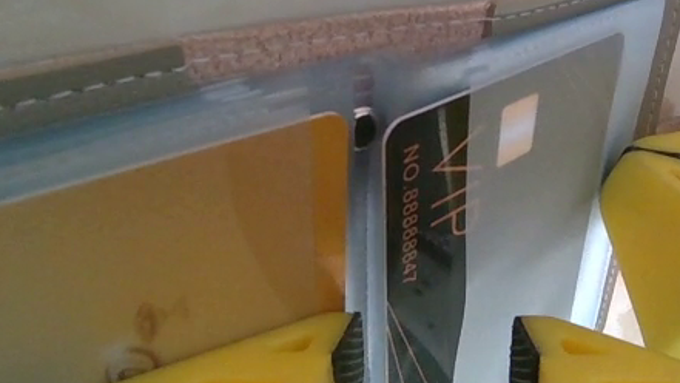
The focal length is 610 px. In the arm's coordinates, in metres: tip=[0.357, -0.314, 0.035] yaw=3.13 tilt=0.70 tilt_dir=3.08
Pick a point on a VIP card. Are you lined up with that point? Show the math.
VIP card: at (472, 255)
Where the gripper would land if lowered straight down: (419, 326)
Offset right in the picture: about 0.012 m
Offset up in the picture: about 0.008 m
Picture right, in the arm's axes = (cos(yaw), sin(yaw)) = (cos(3.13), sin(3.13)) = (-1.000, 0.012)
Picture up, in the arm's axes = (-sin(yaw), cos(yaw)) = (-0.012, -1.000)
Move = offset right * picture right + offset up * picture up = 0.012 * (-1.000, 0.012) + 0.008 * (-0.012, -1.000) = (-0.012, -0.008) m
Goal = tip + move = (0.357, -0.314) + (-0.012, -0.008) = (0.345, -0.322) m
Distance to move = sqrt((-0.012)^2 + (-0.008)^2) = 0.014 m
Lined up (within 0.02 m)? 0.014 < 0.02, so yes
